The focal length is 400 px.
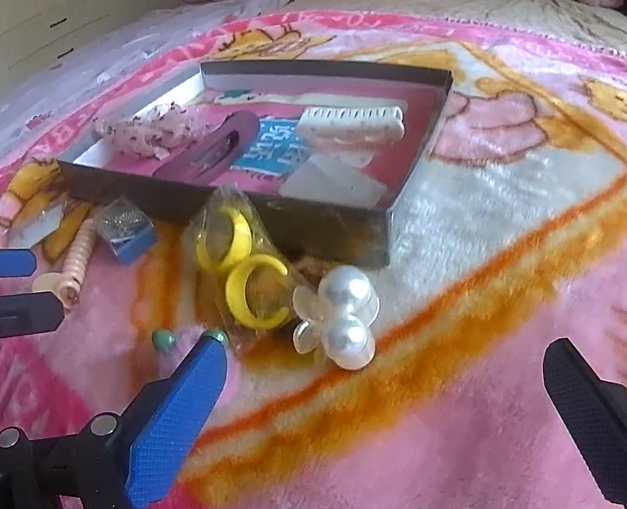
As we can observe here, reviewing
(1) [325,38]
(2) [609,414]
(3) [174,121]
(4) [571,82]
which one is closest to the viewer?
(2) [609,414]

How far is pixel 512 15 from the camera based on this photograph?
2.460 feet

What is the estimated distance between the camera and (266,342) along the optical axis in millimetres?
192

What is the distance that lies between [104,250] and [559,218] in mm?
307

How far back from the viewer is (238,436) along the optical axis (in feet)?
0.52

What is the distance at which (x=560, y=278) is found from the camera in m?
0.18

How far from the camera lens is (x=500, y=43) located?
0.50 meters

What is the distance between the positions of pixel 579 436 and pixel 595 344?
9.9 centimetres

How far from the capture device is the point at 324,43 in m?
0.55

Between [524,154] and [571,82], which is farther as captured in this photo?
[571,82]

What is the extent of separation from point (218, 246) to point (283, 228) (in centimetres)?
3.7

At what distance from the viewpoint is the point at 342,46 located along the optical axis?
1.715ft

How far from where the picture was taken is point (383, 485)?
132 mm

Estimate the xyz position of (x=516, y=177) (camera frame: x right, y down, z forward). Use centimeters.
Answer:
(14.2, -5.4, 24.8)

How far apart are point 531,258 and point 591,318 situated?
0.05 m

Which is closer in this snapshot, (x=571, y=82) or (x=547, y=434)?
(x=547, y=434)

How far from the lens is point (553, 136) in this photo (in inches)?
11.30

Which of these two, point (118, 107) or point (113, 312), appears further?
point (118, 107)

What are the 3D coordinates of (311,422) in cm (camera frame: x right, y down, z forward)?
(-0.3, 7.1, 15.8)

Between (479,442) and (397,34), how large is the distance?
0.61 m

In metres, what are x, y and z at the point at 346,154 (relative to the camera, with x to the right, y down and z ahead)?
(0.023, -0.071, 0.275)

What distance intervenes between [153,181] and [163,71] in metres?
0.43

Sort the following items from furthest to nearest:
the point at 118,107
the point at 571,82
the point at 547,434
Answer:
the point at 118,107
the point at 571,82
the point at 547,434
